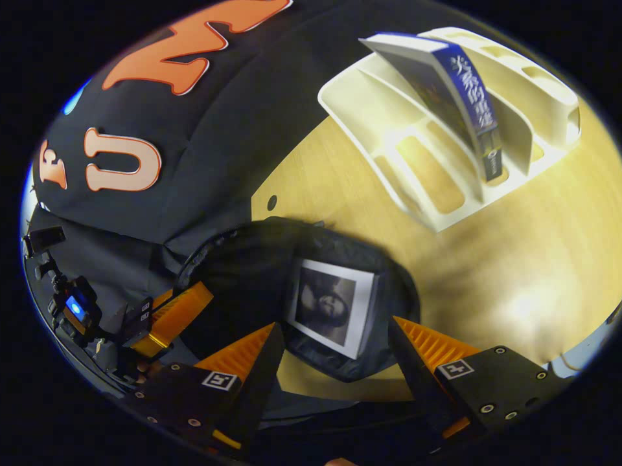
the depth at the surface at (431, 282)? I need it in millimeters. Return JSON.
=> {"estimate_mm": 256}
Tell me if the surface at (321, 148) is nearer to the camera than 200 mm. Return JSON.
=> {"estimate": false}
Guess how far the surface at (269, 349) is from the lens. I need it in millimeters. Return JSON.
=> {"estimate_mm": 112}
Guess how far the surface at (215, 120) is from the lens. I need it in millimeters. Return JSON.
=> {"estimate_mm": 420}
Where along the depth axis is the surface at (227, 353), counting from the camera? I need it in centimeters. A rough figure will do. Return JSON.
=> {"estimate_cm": 10}
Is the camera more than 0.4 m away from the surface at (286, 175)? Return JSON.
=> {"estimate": true}
